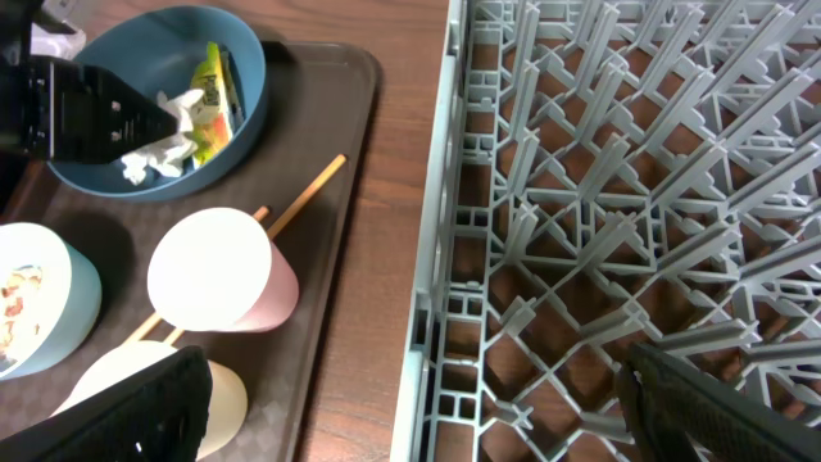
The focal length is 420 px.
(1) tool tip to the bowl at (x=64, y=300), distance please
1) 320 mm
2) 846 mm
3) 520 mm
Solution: 1) 320 mm
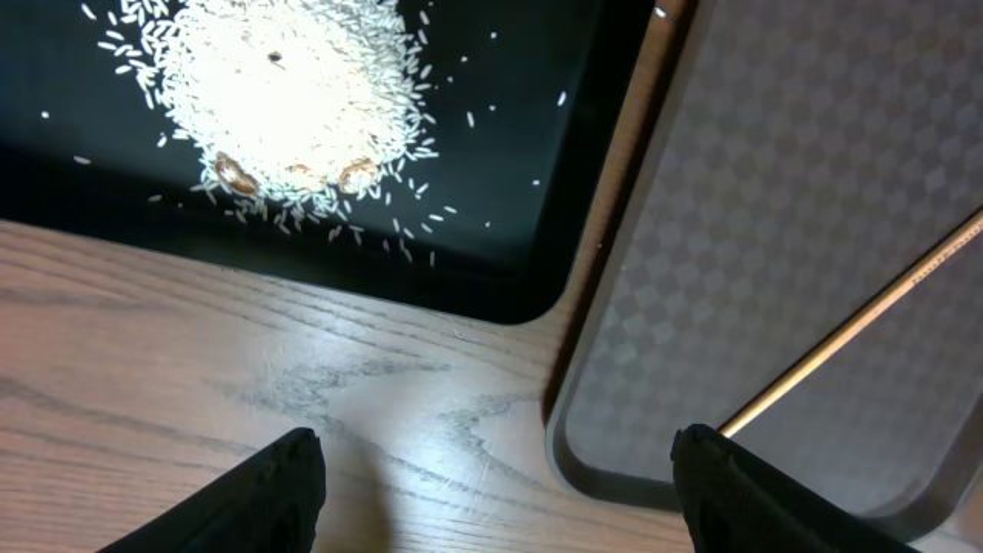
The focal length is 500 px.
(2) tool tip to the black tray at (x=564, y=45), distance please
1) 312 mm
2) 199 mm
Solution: 2) 199 mm
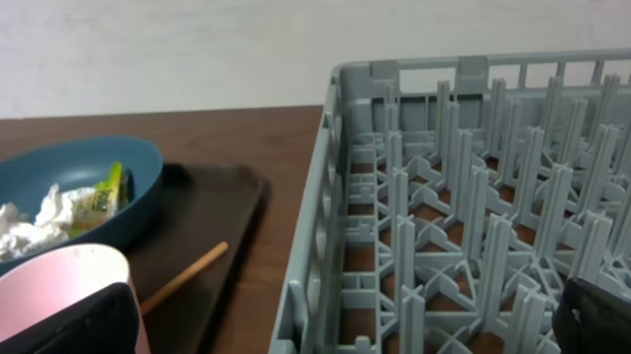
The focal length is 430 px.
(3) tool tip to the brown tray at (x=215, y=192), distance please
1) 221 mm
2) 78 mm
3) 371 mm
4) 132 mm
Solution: 3) 371 mm
